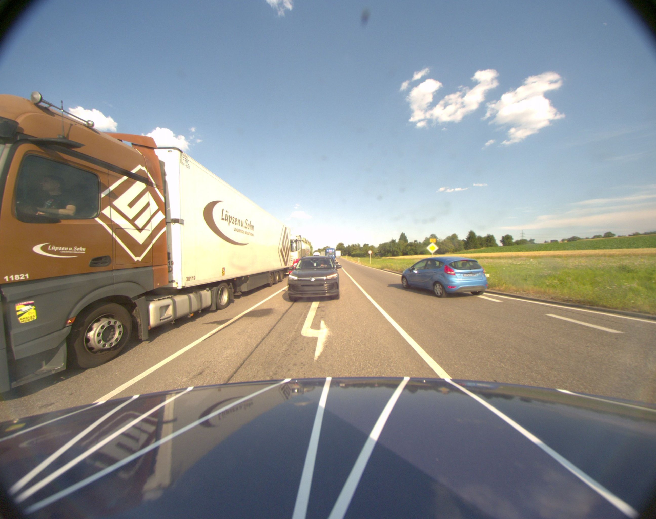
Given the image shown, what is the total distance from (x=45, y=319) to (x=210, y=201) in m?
4.29

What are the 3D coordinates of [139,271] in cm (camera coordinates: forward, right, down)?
(408, -336, 16)

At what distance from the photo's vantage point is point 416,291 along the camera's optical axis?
373 inches

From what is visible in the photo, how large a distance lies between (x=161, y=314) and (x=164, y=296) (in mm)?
1500

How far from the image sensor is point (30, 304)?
8.54ft

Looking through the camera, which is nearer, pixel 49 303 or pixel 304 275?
pixel 49 303

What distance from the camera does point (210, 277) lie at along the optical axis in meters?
6.32

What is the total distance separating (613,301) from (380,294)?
657 centimetres

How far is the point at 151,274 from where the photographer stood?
436cm

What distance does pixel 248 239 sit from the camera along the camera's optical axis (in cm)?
919

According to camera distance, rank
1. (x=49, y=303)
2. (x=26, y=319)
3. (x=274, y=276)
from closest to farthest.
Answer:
(x=26, y=319)
(x=49, y=303)
(x=274, y=276)

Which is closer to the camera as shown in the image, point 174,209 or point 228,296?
point 174,209

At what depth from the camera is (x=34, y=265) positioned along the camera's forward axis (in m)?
2.65

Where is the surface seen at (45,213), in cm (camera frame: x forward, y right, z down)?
(306, -376, -64)

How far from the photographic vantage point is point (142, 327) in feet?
13.6

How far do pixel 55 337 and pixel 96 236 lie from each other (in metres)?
1.38

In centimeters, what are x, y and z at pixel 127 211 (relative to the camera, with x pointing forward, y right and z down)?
(385, -338, -83)

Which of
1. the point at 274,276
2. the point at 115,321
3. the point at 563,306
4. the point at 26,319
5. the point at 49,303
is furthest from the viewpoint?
the point at 274,276

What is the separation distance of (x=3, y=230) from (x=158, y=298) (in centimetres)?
340

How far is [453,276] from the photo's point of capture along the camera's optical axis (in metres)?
7.38

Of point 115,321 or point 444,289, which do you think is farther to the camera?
point 444,289

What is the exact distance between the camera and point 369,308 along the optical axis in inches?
286

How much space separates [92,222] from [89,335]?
1644 mm
